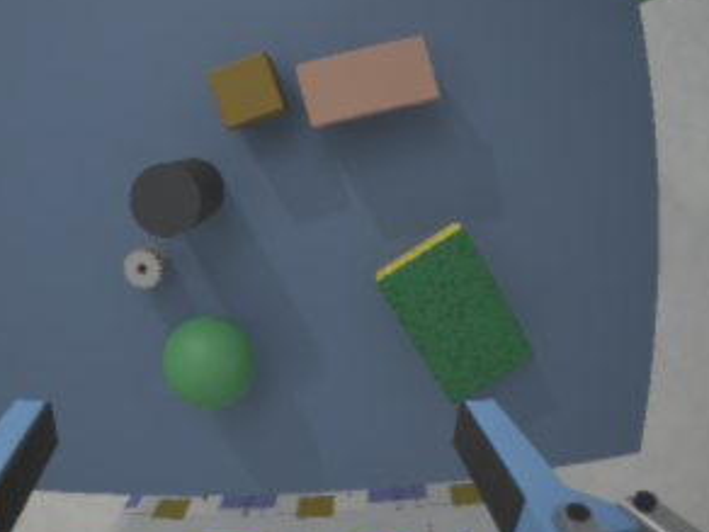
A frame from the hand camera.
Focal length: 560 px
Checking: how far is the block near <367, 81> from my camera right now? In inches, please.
13.0 inches.

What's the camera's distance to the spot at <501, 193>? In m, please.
0.390 metres.

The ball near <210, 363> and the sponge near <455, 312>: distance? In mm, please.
169 millimetres.

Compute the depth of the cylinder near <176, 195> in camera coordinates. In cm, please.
32.2 centimetres.

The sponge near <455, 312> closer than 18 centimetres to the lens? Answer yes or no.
No.

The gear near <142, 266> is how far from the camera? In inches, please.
15.3 inches.

